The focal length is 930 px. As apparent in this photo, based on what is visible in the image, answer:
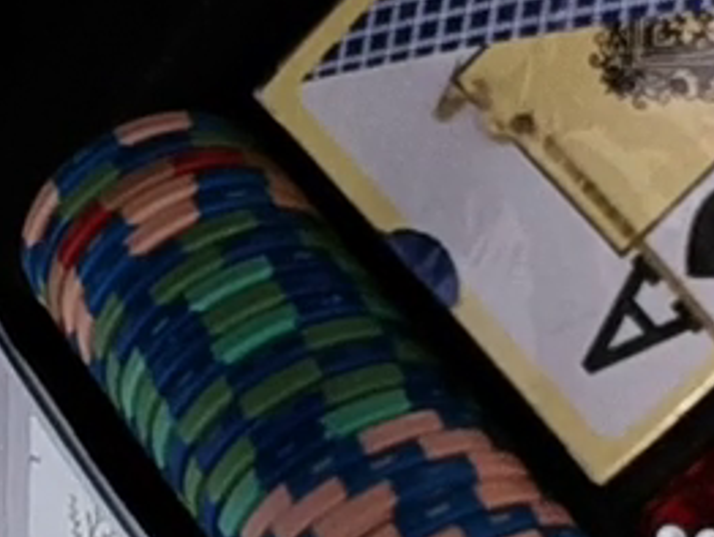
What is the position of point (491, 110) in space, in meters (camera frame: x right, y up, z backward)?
(0.016, 0.018, -0.106)

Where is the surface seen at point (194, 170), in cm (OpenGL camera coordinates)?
(-2.1, 1.3, -11.8)

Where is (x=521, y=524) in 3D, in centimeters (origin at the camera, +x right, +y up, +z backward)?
(1.9, -2.9, -10.4)

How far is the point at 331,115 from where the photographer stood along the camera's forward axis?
114 mm

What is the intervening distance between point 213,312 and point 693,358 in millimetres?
56

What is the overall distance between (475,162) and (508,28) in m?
0.016

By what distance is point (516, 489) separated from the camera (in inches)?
4.19

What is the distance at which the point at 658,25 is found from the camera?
0.099 meters

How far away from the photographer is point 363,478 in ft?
0.336

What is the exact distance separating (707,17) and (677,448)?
0.051m

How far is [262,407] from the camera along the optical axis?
0.352ft

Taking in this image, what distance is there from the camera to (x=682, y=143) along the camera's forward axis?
98 millimetres

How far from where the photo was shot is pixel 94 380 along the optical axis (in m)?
0.131

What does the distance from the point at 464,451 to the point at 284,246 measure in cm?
3.3

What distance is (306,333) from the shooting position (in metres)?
0.110

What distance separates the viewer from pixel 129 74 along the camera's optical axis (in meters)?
0.118
